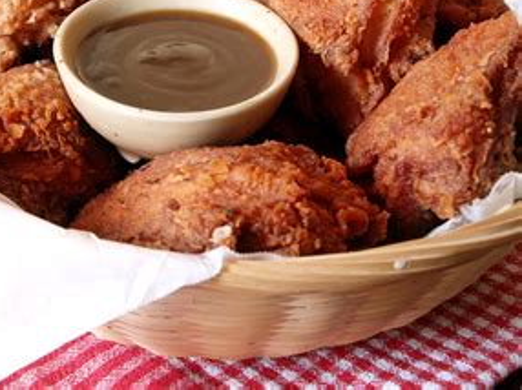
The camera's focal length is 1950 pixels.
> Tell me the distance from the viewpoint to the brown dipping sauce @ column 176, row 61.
62.1 cm
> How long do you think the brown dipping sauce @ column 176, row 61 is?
6.3 cm
